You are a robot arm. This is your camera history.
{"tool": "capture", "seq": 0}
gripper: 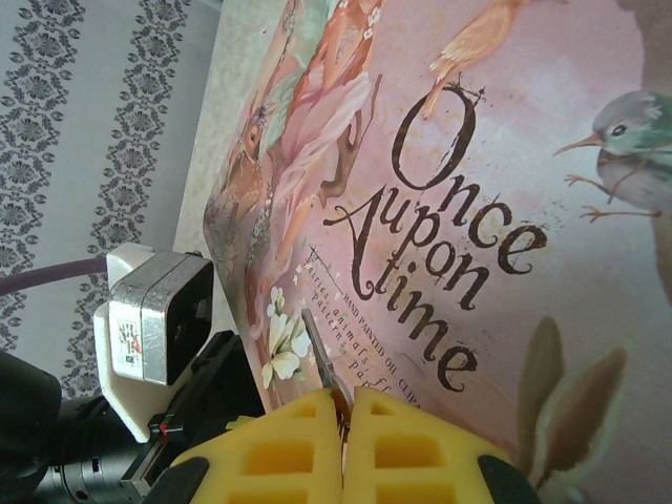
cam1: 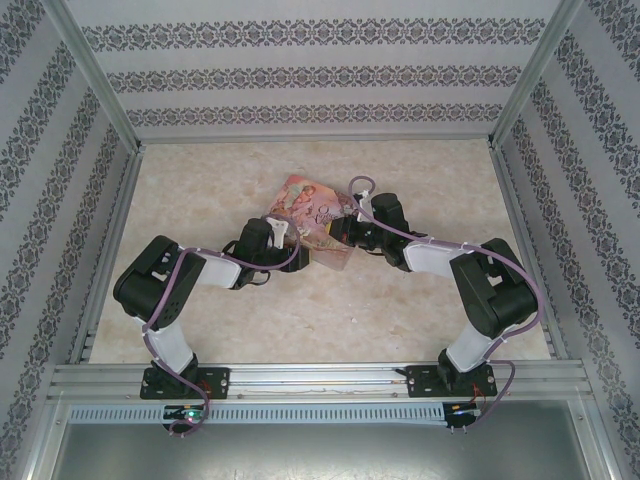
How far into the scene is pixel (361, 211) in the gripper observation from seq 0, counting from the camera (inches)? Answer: 4.9
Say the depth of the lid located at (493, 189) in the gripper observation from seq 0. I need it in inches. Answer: 3.5
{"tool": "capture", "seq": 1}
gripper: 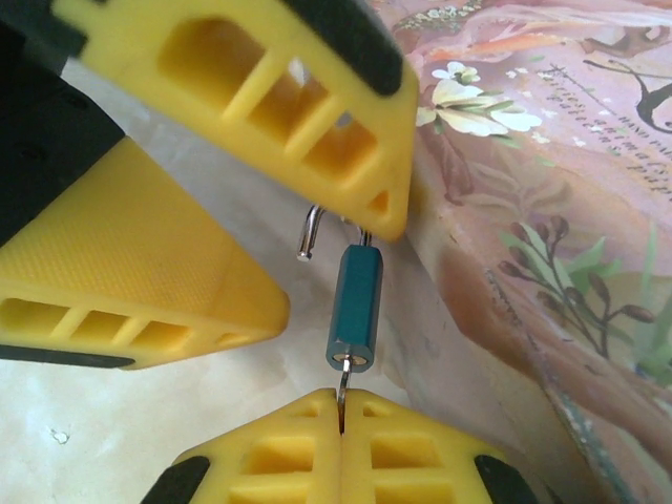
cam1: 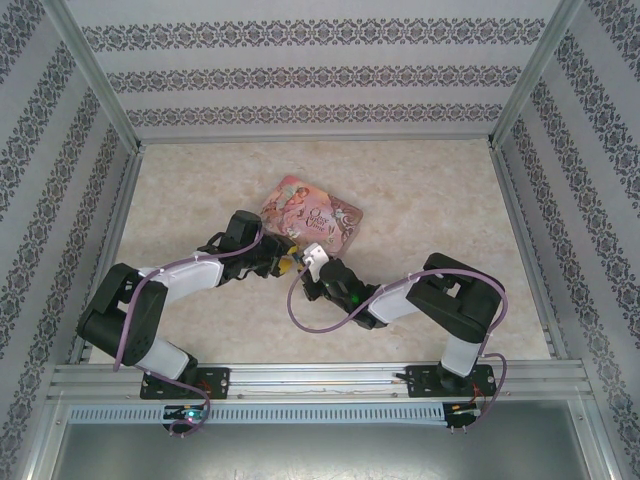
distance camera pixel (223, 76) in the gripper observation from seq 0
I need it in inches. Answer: 21.6
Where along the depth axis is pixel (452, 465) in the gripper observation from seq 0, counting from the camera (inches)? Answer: 2.4
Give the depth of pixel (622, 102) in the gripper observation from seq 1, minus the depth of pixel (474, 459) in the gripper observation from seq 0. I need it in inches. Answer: 1.6
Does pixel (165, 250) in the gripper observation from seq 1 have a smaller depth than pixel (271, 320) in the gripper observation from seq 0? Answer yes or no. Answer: yes
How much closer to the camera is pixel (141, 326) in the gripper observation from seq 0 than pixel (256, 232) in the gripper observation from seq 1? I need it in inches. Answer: 1.4
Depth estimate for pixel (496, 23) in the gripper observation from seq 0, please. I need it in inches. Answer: 3.7
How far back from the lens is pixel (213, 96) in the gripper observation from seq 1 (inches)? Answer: 2.0
